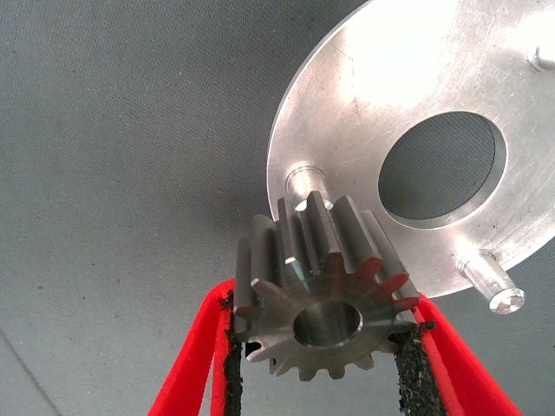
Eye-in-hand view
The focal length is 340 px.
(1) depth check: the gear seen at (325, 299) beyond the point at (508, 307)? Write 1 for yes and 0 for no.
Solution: 0
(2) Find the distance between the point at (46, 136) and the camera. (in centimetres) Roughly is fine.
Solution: Maybe 12 centimetres.
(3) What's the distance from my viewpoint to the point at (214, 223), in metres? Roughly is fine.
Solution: 0.14 metres, roughly.
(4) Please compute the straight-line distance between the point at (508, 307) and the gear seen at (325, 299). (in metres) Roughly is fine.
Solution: About 0.11 metres apart.
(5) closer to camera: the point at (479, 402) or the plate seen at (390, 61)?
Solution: That's the point at (479, 402).
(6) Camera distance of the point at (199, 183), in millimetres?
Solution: Maybe 133 millimetres.
